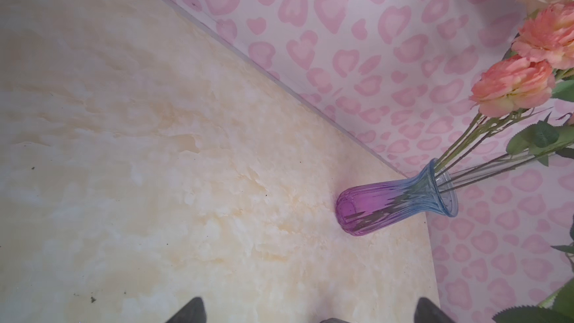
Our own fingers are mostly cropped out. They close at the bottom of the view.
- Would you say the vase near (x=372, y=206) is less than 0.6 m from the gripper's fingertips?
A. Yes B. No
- A. Yes
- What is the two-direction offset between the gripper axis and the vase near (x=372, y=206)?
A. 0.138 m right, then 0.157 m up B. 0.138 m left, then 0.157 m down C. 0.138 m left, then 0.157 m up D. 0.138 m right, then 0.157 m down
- D. 0.138 m right, then 0.157 m down
